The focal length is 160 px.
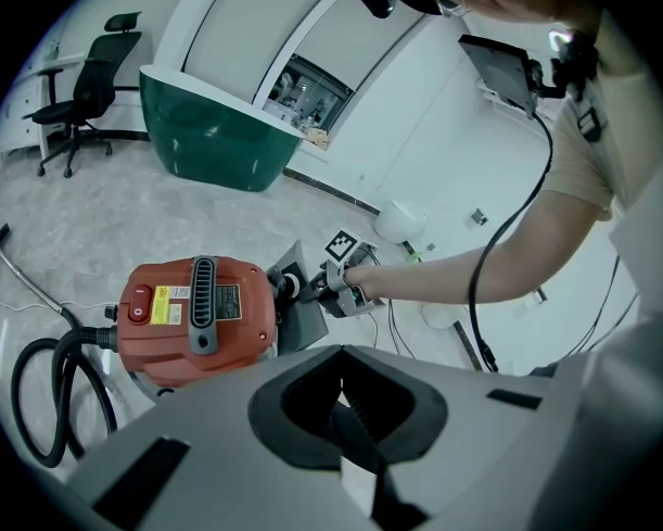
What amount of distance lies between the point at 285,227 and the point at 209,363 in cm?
105.0

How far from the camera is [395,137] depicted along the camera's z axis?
1.59m

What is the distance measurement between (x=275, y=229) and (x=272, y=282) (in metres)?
0.81

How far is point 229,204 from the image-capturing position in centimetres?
95.1

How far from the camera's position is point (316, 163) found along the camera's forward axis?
5.450 feet

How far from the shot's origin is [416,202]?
217.1 cm

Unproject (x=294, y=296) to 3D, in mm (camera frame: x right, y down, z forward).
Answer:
(-84, 72, 366)

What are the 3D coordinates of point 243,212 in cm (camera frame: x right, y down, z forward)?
(-57.4, -34.8, 98.2)

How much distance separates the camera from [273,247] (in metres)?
0.95

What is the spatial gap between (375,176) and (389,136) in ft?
1.75

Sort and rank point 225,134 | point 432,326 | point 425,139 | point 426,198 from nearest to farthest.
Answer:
point 225,134, point 432,326, point 425,139, point 426,198

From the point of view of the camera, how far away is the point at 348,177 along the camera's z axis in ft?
6.27

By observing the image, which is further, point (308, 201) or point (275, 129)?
point (308, 201)

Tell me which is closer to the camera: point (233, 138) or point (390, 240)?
point (233, 138)

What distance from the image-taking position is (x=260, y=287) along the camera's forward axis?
273 millimetres

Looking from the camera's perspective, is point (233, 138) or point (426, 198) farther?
point (426, 198)

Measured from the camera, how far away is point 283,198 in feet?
4.45

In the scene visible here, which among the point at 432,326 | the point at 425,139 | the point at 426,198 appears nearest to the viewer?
the point at 432,326

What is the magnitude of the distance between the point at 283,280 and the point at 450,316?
1611 mm

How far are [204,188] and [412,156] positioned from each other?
234.3cm

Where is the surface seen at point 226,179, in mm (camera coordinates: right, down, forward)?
(-741, -602, 977)

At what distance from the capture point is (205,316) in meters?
0.17

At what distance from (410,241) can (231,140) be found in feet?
7.67
